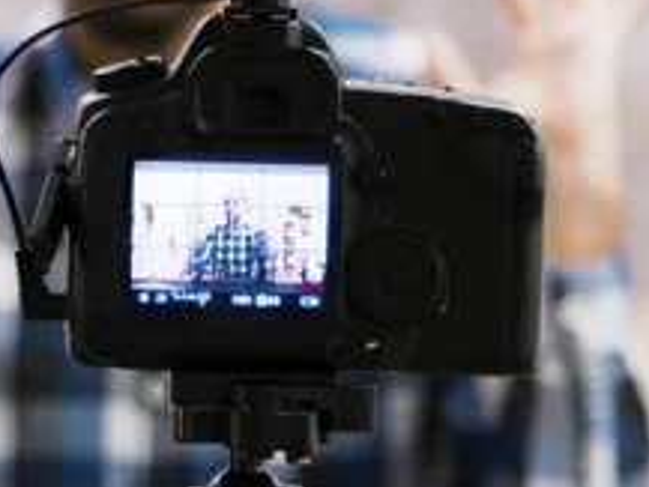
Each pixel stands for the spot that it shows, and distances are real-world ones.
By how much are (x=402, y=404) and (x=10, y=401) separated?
0.36 metres

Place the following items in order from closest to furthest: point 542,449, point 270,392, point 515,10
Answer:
point 270,392, point 542,449, point 515,10

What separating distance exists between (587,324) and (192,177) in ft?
3.68

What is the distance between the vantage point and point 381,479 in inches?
85.3

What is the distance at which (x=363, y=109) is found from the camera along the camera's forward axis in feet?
3.55

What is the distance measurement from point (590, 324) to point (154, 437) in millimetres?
404

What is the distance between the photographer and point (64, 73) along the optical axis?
90.9 inches

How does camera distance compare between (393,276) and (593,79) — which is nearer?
(393,276)

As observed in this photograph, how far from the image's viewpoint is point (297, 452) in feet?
3.37

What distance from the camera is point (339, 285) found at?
105 centimetres

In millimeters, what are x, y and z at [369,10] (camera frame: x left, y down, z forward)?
(-56, -293, 3050)

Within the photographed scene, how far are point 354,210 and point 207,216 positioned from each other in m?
0.07

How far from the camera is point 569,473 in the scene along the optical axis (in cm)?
210

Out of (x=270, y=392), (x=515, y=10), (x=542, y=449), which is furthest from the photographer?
(x=515, y=10)

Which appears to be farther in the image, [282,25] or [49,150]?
[49,150]

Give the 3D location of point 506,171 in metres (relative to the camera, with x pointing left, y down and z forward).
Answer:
(-0.08, -0.03, 1.10)

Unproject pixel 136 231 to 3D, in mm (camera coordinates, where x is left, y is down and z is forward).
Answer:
(82, -5, 1048)

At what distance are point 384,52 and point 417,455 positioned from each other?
0.51 meters

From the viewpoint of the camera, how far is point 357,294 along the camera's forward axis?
1055mm

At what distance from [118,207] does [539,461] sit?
112cm

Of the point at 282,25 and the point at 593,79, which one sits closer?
the point at 282,25

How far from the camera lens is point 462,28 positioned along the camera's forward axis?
3060 millimetres

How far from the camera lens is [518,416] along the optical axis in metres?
2.13
